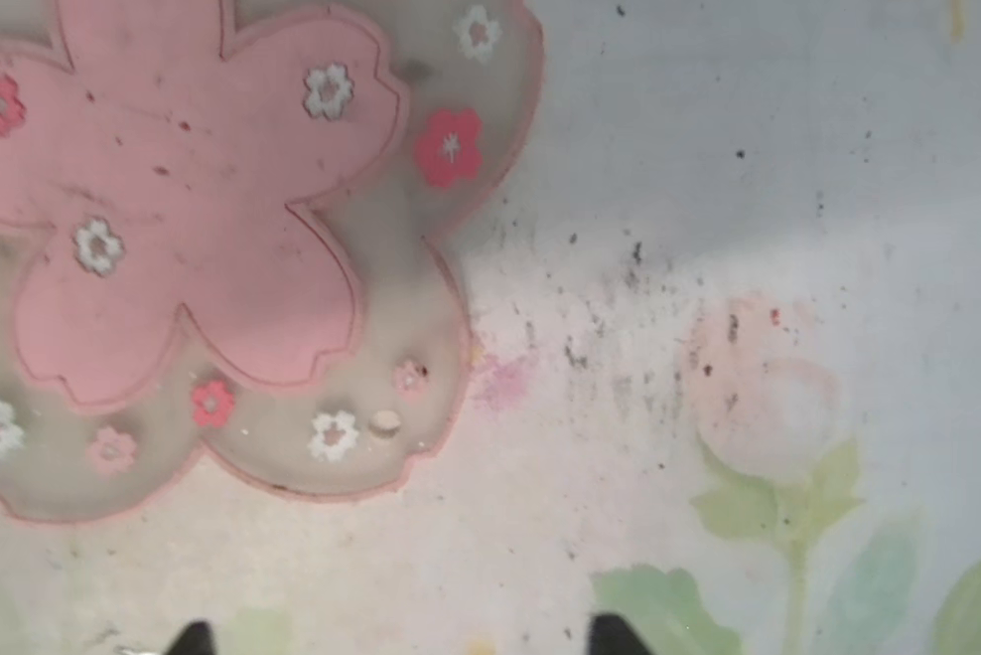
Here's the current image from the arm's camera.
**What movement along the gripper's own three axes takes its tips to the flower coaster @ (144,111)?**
5.0 centimetres left; 5.2 centimetres up; 7.5 centimetres forward

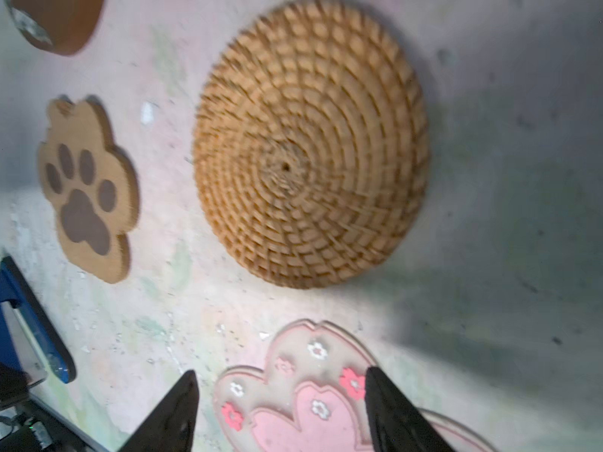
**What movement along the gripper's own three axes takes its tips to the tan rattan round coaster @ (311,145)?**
1.5 centimetres right; 7.2 centimetres up; 4.5 centimetres forward

